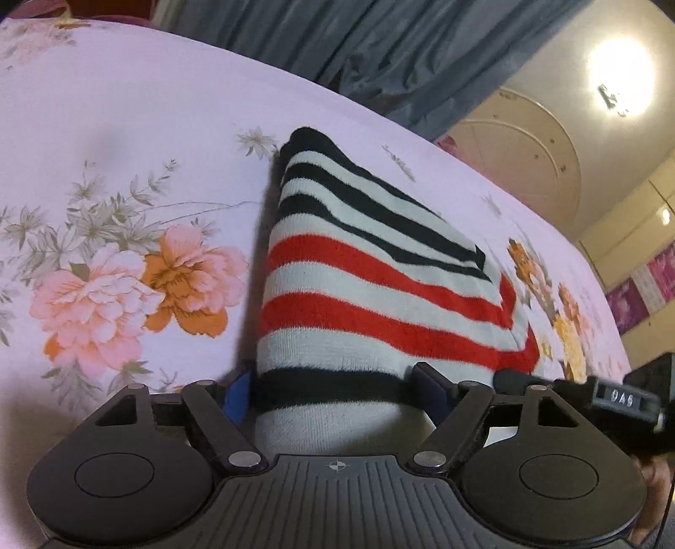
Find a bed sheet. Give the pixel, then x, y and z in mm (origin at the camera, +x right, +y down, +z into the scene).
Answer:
(126, 139), at (-150, -109, 168)

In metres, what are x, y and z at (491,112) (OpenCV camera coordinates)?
(0.842, -0.990, 1.375)

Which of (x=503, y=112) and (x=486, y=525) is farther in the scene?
(x=503, y=112)

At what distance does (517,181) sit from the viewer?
174.9 centimetres

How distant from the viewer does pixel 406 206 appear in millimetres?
237

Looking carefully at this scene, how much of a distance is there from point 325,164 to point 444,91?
1.401 meters

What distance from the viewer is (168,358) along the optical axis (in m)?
0.126

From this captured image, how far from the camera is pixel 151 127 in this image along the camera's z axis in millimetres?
187

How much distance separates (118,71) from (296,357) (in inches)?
12.98

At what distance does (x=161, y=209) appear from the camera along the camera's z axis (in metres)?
0.162

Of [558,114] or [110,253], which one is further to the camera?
[558,114]

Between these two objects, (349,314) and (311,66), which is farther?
(311,66)

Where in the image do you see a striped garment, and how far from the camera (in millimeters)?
(371, 270), 174 millimeters

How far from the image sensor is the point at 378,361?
0.444 feet

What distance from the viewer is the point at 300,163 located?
20.3cm

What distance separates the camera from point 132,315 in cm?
12.5

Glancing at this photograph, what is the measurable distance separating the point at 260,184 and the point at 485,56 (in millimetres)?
1505

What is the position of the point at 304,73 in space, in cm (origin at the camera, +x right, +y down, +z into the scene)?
(-15.1, -99.4, 117.2)

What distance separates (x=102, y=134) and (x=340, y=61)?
134.1 centimetres
